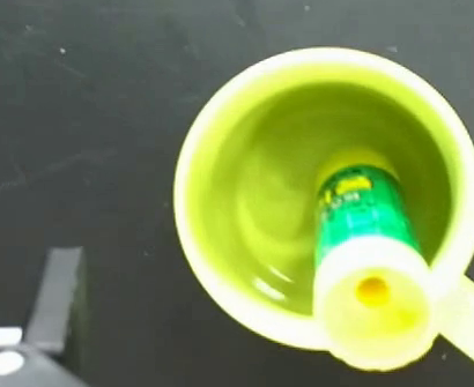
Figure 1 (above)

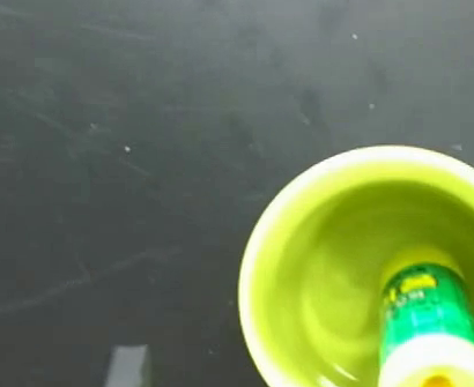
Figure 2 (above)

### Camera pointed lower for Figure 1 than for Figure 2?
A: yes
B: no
A: yes

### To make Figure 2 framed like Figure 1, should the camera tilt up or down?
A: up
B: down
B: down

